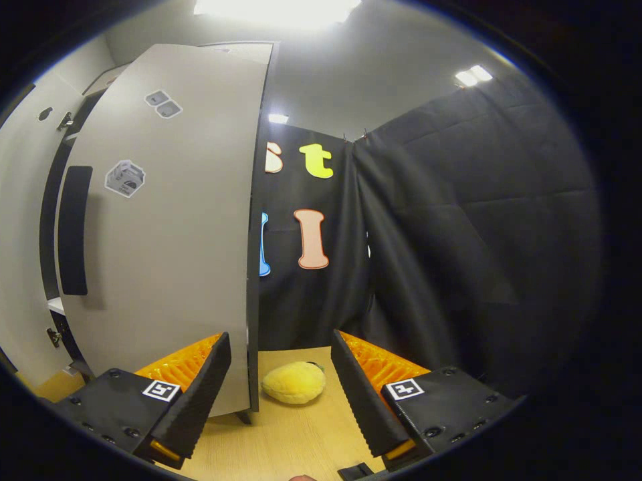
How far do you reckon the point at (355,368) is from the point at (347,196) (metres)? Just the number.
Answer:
1.105
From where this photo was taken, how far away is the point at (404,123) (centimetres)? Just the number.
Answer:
88.0
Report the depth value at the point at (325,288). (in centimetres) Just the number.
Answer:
99.3
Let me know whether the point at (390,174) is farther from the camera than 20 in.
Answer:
yes
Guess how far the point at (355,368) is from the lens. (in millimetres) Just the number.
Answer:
96
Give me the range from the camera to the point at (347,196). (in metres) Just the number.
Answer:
1.137
